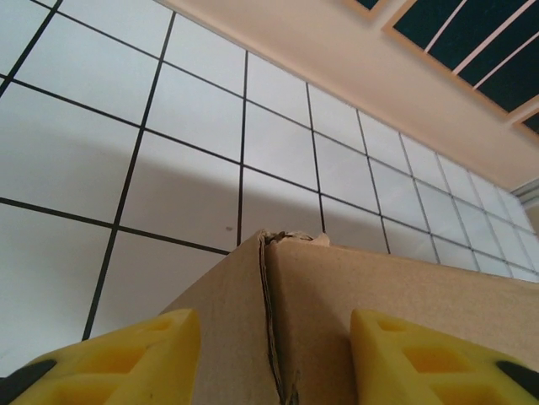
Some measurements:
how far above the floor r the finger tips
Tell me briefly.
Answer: The drop is 15.4 cm.
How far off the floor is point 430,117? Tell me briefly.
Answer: It's 3.4 cm up.
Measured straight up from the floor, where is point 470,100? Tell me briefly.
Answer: It's 9.4 cm up.
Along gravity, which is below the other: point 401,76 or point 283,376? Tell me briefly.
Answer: Point 401,76 is lower.
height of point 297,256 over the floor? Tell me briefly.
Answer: It's 15.7 cm up.
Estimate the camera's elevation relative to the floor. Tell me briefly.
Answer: It's 23.7 cm up.
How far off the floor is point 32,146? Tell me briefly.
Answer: Its height is 0.0 cm.
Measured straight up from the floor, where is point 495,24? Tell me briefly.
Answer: Its height is 18.9 cm.
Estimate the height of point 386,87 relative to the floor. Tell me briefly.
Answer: It's 3.7 cm up.
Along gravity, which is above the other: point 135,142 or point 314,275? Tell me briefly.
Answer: Point 314,275 is higher.
